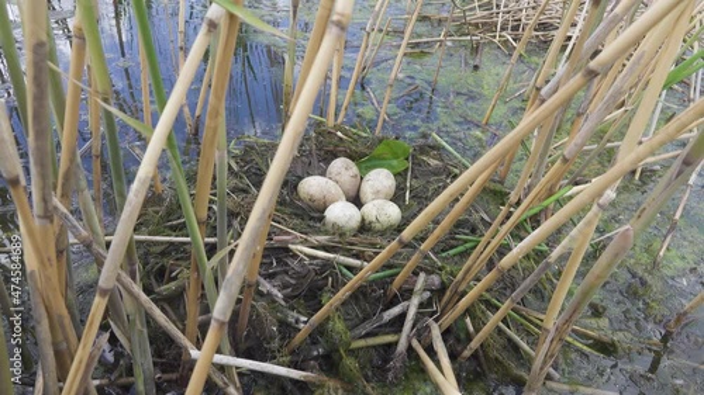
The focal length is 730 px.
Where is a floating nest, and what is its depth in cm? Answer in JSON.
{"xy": [311, 273], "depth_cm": 67.9}
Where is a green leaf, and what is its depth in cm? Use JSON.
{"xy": [386, 158], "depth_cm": 86.6}
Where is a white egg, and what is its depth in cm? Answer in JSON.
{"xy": [318, 191], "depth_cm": 78.3}
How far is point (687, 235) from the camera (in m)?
0.860
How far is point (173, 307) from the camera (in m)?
0.649
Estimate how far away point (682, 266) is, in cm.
80.8
